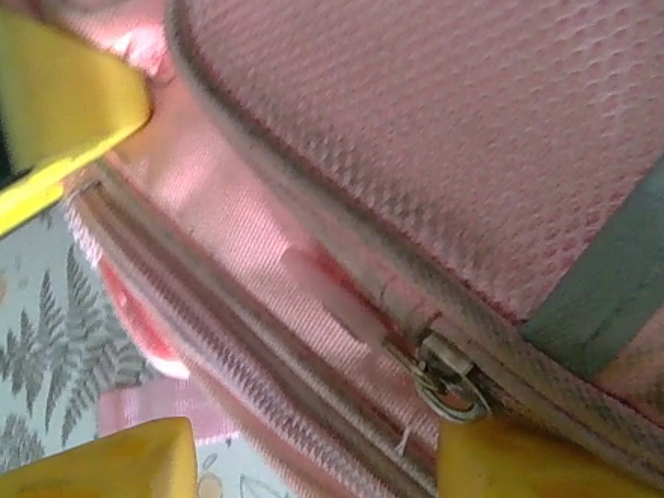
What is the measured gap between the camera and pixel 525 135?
0.082 m

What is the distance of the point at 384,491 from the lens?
10.1cm

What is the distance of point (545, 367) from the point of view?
0.081m

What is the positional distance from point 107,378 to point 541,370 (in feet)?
0.624

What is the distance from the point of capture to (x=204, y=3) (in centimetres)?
10.1

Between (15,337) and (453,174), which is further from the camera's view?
(15,337)

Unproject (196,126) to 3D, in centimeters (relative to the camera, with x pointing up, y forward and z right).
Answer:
(2.7, 12.7, -3.0)

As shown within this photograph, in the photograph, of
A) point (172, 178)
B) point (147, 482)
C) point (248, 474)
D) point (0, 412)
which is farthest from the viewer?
point (0, 412)

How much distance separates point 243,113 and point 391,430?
0.195 ft

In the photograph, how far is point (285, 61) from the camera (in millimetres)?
97

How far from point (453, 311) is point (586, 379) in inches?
0.77

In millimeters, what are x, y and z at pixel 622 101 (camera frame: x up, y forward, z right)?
(19, 77, 38)

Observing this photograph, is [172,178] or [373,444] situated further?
[172,178]

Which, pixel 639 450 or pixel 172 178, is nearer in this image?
pixel 639 450

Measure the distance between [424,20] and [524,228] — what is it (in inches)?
1.34

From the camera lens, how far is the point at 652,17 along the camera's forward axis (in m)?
0.075

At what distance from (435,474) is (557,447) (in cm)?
2.4

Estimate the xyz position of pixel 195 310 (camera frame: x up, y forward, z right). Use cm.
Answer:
(-1.2, 11.5, -2.7)

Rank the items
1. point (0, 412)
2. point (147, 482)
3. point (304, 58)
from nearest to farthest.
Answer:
point (147, 482)
point (304, 58)
point (0, 412)

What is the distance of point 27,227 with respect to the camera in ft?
0.899

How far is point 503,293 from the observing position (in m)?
0.085

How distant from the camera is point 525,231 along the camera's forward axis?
83 mm

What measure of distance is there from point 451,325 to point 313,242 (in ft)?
0.097
